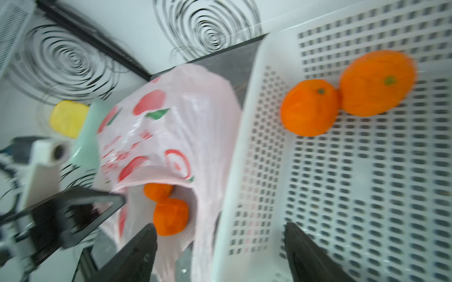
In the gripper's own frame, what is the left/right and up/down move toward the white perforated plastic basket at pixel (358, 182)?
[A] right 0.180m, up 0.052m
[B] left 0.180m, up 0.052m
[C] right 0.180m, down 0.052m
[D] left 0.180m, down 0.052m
C
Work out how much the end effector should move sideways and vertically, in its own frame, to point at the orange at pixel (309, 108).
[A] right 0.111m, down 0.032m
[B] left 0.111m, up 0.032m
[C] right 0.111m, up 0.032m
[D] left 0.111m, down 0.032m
C
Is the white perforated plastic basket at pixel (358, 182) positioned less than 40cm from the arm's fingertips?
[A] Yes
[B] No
A
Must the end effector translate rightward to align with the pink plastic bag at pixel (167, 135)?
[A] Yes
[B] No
B
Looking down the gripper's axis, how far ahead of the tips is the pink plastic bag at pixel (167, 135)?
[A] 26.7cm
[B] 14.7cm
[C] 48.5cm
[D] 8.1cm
B
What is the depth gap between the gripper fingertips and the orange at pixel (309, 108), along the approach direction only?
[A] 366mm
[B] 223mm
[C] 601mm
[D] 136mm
D
